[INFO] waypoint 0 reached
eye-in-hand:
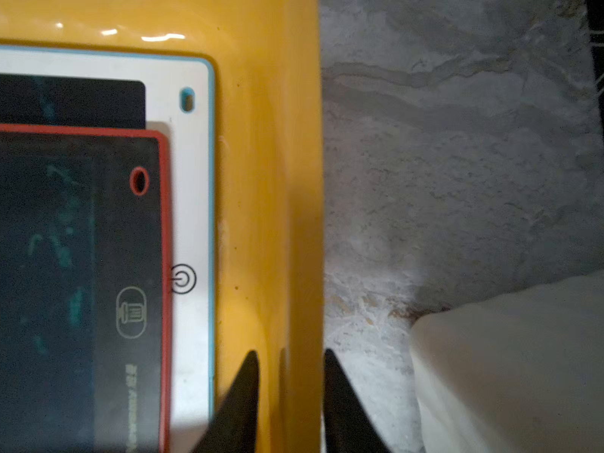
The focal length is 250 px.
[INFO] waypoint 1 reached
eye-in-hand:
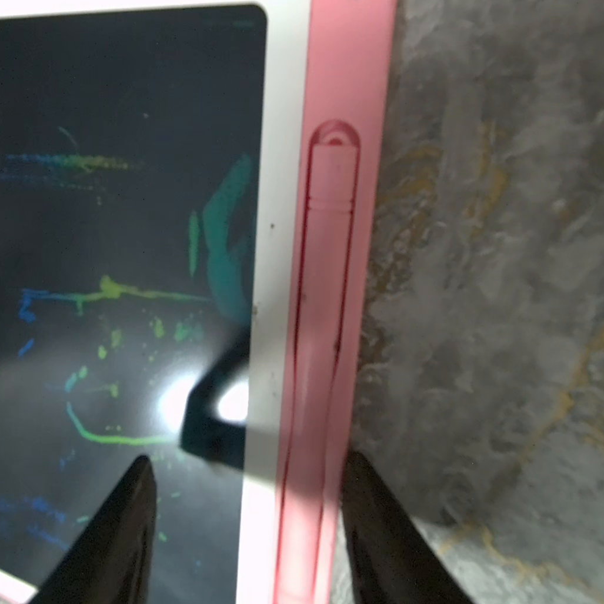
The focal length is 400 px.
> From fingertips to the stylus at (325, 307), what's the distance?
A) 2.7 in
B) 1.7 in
B
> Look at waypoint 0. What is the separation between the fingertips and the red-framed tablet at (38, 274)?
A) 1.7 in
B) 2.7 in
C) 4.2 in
C
